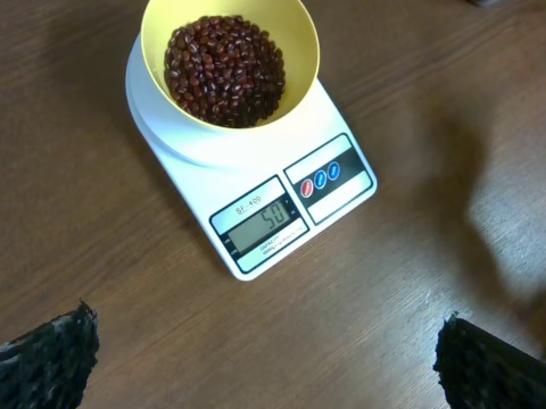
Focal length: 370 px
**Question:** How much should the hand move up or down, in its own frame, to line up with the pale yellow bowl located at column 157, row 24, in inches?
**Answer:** Up: 3 in

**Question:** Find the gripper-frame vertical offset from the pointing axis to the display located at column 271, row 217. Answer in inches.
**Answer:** Down: 3 in

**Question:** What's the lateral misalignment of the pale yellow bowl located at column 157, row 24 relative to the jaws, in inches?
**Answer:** Left: 3 in

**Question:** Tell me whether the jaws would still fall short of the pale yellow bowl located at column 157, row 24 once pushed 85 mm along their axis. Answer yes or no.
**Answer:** Yes

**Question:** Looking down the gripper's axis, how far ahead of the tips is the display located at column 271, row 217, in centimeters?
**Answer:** Approximately 20 cm

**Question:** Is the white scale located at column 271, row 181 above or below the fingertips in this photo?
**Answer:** Above

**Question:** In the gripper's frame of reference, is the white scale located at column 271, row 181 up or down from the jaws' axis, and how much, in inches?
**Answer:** Down: 2 in

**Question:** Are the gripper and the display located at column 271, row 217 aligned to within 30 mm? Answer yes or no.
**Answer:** No

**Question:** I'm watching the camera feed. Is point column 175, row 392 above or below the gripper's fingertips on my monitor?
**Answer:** Below

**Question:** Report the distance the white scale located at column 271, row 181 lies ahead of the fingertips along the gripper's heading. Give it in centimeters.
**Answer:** Approximately 21 cm

